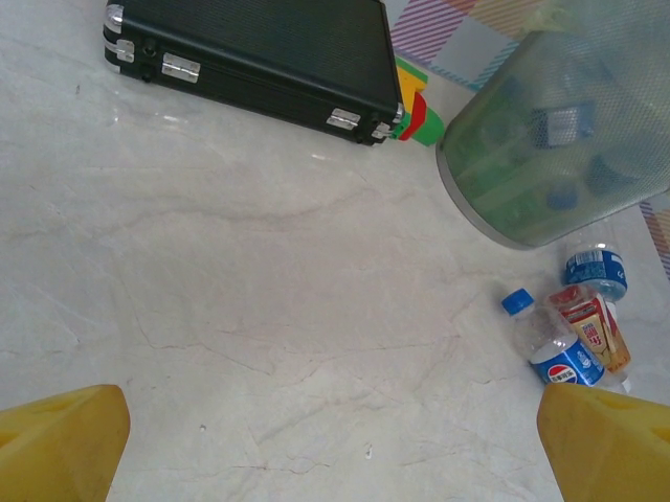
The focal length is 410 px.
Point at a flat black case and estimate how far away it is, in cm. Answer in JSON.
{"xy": [252, 53], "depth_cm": 38.2}
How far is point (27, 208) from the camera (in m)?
0.302
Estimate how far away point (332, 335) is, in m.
0.367
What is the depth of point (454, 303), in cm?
44.8
